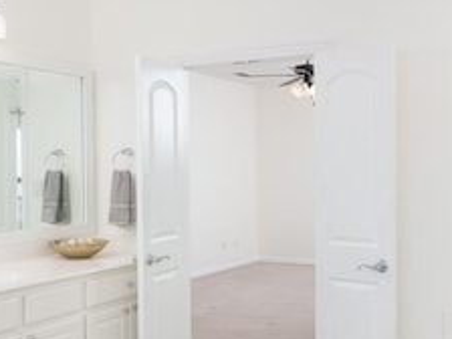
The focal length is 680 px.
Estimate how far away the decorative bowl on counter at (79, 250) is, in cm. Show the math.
Edge pixels: (49, 246), (108, 244)
Real size ≈ 33.8 cm
Size in pixels = √((108 - 49)² + (246 - 244)²) = 59 px
Distance from the camera = focal length · real size / size in pixels = 680 · 33.8 / 59 = 389.6 cm
